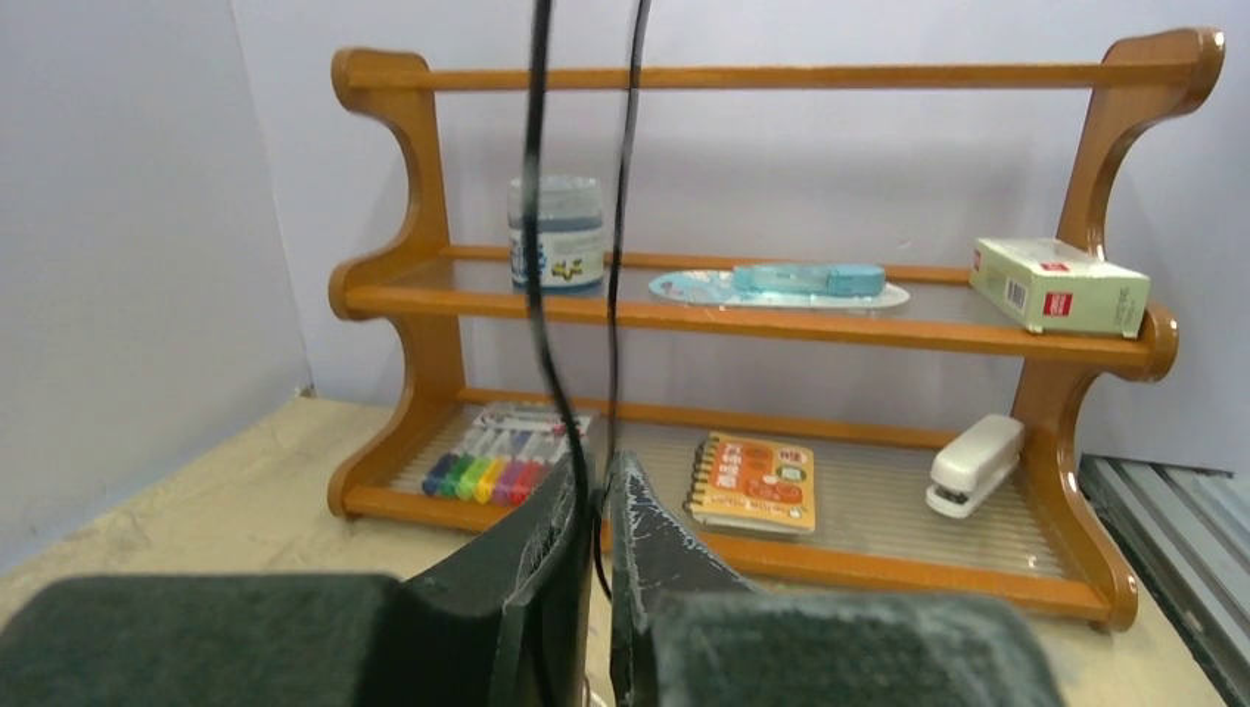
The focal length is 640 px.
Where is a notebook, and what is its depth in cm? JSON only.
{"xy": [752, 489], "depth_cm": 43.6}
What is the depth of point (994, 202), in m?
0.479
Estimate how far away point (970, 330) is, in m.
0.349
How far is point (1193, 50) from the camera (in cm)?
30.5
